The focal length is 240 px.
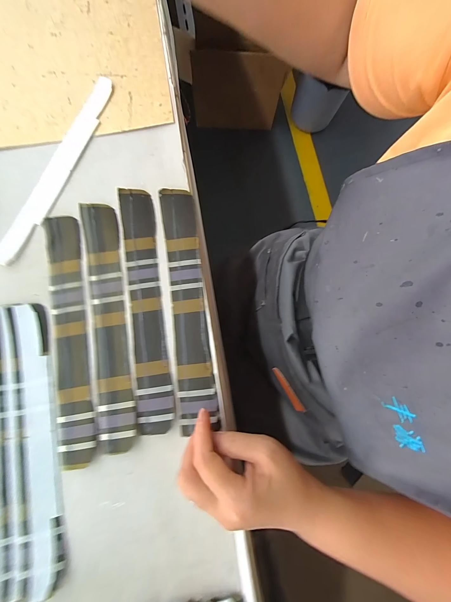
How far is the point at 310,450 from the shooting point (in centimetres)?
37.5

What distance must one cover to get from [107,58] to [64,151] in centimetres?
14.5

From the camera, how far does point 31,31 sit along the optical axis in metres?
0.32

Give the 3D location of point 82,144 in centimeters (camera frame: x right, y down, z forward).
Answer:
(-17.2, -18.9, 28.5)

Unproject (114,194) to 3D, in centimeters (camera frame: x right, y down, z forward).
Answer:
(-13.1, -12.5, 27.8)

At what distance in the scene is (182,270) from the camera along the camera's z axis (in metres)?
0.26

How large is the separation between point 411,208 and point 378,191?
0.03m

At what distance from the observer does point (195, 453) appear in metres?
0.19

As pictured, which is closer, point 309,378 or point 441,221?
point 441,221

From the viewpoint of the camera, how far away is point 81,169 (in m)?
0.28

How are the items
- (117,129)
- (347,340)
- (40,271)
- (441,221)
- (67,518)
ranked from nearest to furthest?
(441,221)
(347,340)
(67,518)
(40,271)
(117,129)

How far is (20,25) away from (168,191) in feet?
1.06

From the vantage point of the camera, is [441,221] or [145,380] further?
[145,380]

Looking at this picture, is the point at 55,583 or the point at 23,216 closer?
the point at 55,583

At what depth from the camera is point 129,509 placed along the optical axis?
8.57 inches

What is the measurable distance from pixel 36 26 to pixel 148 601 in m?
0.67

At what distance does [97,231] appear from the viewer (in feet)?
0.88

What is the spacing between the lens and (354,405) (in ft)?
0.65

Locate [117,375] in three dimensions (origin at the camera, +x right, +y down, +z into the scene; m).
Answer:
(-0.111, 0.076, 0.243)

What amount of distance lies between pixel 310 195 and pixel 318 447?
3.485ft

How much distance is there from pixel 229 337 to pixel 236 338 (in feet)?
0.04

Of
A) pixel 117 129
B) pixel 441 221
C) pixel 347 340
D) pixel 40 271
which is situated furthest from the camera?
pixel 117 129

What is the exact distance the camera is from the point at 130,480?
0.22 meters
